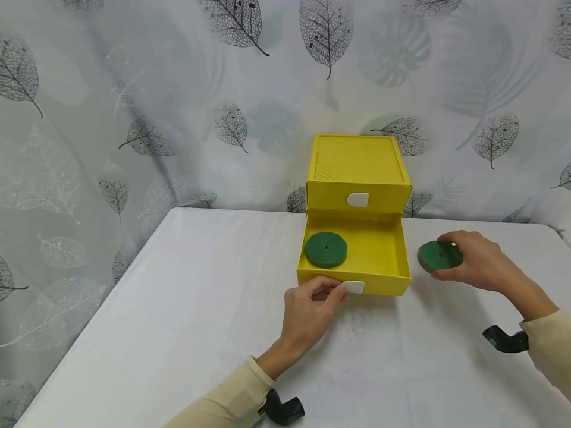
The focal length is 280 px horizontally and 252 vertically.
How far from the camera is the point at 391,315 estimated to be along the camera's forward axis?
514 mm

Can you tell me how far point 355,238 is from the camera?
0.565 meters

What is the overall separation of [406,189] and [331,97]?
0.880 ft

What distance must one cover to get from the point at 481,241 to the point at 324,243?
0.877 ft

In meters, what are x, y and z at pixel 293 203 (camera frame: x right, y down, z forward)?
(0.025, -0.033, 0.802)

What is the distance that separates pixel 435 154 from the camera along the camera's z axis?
0.631 metres

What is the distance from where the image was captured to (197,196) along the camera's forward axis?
2.559 feet

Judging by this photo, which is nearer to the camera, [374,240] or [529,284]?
[529,284]

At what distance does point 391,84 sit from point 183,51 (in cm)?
39.9

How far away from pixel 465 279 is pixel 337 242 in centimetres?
22.6

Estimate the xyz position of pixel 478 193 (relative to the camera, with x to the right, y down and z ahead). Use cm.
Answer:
(48.7, -5.8, 65.8)

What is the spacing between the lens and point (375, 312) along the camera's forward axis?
0.522 metres

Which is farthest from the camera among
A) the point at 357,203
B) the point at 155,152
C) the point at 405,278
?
the point at 155,152

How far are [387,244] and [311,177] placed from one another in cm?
21.7

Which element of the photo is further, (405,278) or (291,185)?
(291,185)

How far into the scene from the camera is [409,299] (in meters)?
0.536

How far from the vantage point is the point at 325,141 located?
0.607m

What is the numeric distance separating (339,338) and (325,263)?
147mm

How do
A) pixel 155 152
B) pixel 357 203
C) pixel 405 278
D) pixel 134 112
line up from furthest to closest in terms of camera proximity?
pixel 155 152 > pixel 134 112 > pixel 357 203 > pixel 405 278

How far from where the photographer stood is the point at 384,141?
0.597 meters

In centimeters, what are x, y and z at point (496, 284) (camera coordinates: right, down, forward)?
(29.4, 10.9, 36.2)

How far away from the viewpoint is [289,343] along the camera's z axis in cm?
39.0

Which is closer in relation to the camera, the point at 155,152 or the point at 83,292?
the point at 83,292
